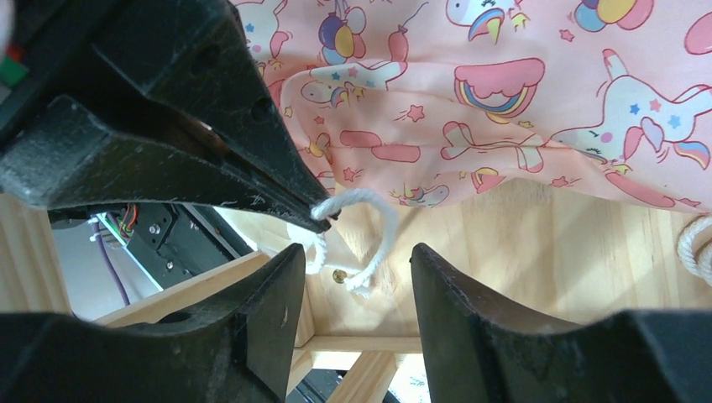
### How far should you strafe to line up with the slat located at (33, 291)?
Probably 125mm to the left.

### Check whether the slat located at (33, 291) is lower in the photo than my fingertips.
Yes.

